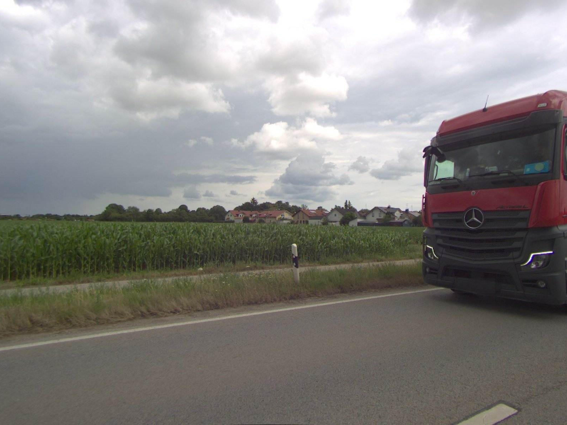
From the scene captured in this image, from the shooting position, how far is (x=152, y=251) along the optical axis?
482 inches

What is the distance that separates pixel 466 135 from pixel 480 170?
1.35m

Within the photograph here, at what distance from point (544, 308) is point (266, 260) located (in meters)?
9.88

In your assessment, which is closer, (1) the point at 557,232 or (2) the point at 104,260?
(1) the point at 557,232

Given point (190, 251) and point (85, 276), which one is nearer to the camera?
point (85, 276)

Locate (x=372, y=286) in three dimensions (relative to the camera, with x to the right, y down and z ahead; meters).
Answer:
(2.01, 1.62, 7.99)

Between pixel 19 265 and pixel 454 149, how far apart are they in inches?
487

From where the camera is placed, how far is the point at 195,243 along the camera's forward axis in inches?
512

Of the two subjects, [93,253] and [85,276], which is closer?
[85,276]

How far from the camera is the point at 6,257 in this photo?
10.4m

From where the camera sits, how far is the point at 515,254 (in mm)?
6265

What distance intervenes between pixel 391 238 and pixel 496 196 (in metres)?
14.0

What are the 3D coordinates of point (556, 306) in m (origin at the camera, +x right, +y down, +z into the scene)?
(4.77, 1.59, 6.25)

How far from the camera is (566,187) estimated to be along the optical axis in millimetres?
5834

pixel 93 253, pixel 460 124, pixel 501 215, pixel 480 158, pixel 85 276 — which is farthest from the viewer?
pixel 93 253

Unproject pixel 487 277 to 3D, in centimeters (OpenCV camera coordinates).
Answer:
(380, 117, 662)

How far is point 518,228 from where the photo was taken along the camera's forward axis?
217 inches

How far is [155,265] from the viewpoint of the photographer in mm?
12727

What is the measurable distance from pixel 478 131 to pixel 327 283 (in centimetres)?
426

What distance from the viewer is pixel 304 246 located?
15740 millimetres

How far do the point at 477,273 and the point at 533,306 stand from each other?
0.97 meters

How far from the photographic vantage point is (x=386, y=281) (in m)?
8.31

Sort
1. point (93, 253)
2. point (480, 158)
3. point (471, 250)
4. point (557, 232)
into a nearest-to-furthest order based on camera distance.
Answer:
point (557, 232) < point (471, 250) < point (480, 158) < point (93, 253)
